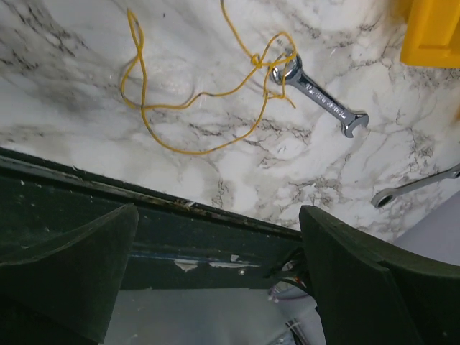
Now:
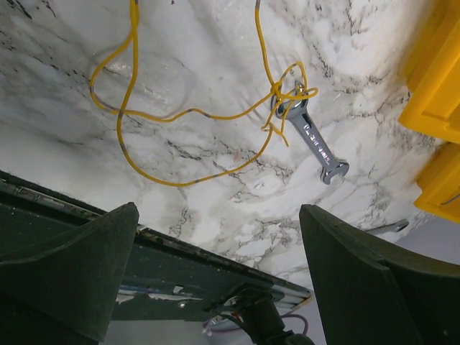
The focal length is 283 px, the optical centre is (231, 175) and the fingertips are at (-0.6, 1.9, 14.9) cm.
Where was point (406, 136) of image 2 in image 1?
[426, 73]
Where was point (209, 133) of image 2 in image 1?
[222, 110]
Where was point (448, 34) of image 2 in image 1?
out of view
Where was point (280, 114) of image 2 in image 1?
[280, 81]
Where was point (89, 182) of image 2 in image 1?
[139, 168]
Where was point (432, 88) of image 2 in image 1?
[421, 20]
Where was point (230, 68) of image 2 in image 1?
[224, 53]
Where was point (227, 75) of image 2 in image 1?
[223, 59]
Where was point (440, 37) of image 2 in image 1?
out of view
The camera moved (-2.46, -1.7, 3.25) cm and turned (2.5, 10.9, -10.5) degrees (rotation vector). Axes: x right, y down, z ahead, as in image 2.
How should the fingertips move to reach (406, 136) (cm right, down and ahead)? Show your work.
Match in image 1: (426, 73)
Lens distortion: small
Without the rotation = (426, 73) rotated by (-2.5, -10.9, 10.5) degrees = (366, 125)
Parallax in x = 366 - 406 = -40 px
Pixels from centre = 366 - 231 = 135 px
Depth = (focal length × move right - pixels from centre × move ahead) / parallax = (283 × (-2.46) - 135 × 3.25) / (-40) = (-696.18 - 438.75) / (-40) = -1134.93 / (-40) = 28.4 cm
Right of the camera ≈ 17.7 cm
Down from the camera ≈ -4.1 cm
From the fingertips = (right, down, depth) - fingertips = (17.7, -4.1, 28.4) - (-0.6, 1.9, 14.9) = (18.3, -6.0, 13.5) cm
Between the fingers? no
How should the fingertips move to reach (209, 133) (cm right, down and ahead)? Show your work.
Match in image 1: (222, 110)
Lens distortion: small
Without the rotation = (222, 110) rotated by (-2.5, -10.9, 10.5) degrees = (179, 116)
Parallax in x = 179 - 209 = -30 px
Pixels from centre = 179 - 231 = -52 px
Depth = (focal length × move right - pixels from centre × move ahead) / parallax = (283 × (-2.46) - (-52) × 3.25) / (-30) = (-696.18 - (-169)) / (-30) = -527.18 / (-30) = 17.6 cm
Right of the camera = (x - centre x) × depth / focal length = (209 - 231) × 17.6 / 283 = -1.4 cm
Down from the camera = (y - centre y) × depth / focal length = (133 - 175) × 17.6 / 283 = -2.6 cm
From the fingertips = (right, down, depth) - fingertips = (-1.4, -2.6, 17.6) - (-0.6, 1.9, 14.9) = (-0.8, -4.5, 2.7) cm
Between the fingers? no
